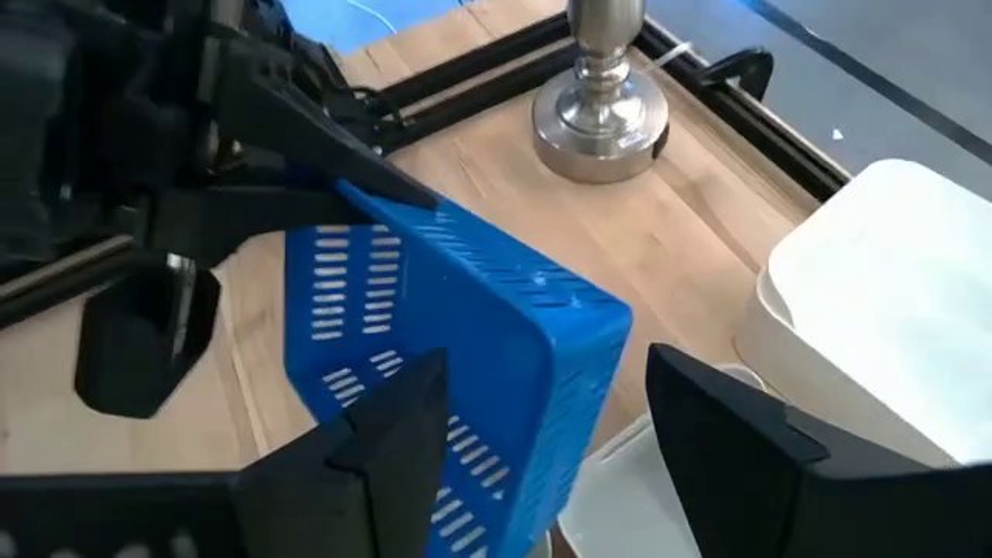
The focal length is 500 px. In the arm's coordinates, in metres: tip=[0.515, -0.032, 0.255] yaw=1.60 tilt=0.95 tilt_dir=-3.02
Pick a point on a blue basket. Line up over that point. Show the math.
Blue basket: pixel (408, 285)
Spot straight below the gripper: (551, 390)
Offset right in the picture ≈ -0.062 m
Offset up in the picture ≈ 0.076 m
Picture right, in the arm's axes = (cos(yaw), sin(yaw)) = (cos(1.60), sin(1.60)) = (-0.029, 1.000)
Picture up, in the arm's axes = (-sin(yaw), cos(yaw)) = (-1.000, -0.029)
Move = offset right × picture right + offset up × picture up = -0.062 × (-0.029, 1.000) + 0.076 × (-1.000, -0.029) = (-0.074, -0.064) m
Goal = tip + move = (0.515, -0.032) + (-0.074, -0.064) = (0.441, -0.096) m
Length of the move = √((-0.074)² + (-0.064)²) = 0.098 m
Lined up to begin with (within 0.02 m)? 0.098 ≥ 0.02, so no
